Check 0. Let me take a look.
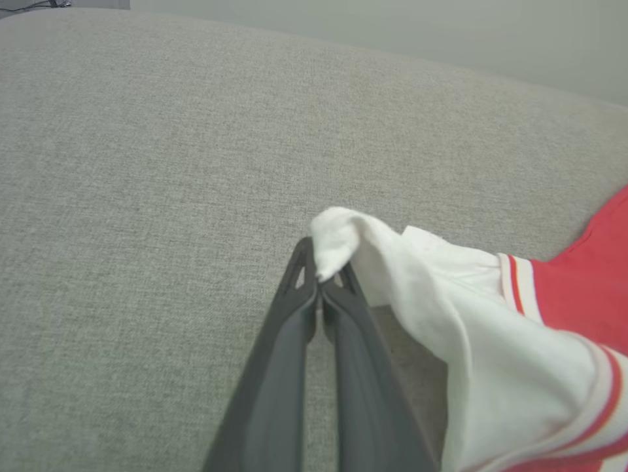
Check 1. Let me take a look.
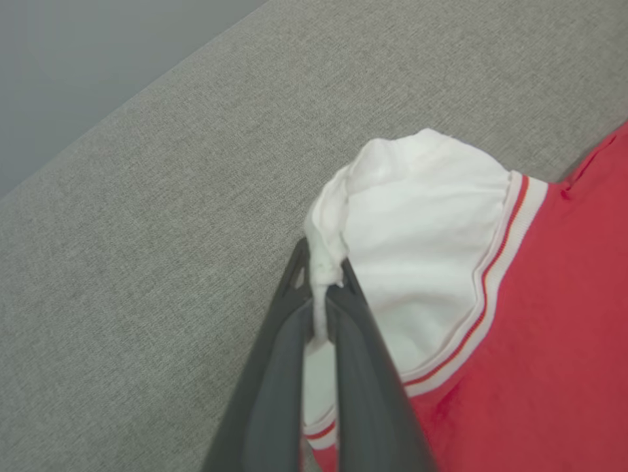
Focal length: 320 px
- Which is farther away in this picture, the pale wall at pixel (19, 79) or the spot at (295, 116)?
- The pale wall at pixel (19, 79).
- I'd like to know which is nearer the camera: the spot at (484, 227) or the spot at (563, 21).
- The spot at (484, 227).
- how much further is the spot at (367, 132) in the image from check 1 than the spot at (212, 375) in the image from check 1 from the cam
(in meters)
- Around 0.028 metres.
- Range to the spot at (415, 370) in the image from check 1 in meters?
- Around 0.140 metres.
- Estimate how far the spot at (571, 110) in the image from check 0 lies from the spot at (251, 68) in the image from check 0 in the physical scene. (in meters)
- Around 0.342 metres.
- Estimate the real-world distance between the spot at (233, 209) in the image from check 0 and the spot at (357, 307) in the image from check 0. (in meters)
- Around 0.112 metres.
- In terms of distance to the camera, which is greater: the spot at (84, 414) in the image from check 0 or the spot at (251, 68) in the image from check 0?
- The spot at (251, 68) in the image from check 0.
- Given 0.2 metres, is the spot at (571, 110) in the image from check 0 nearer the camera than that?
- No.
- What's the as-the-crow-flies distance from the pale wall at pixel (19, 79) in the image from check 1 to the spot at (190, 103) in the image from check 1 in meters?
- Around 0.292 metres.
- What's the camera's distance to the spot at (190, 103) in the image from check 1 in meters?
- Around 0.211 metres.
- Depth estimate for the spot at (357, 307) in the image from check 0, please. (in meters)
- Around 0.075 metres.
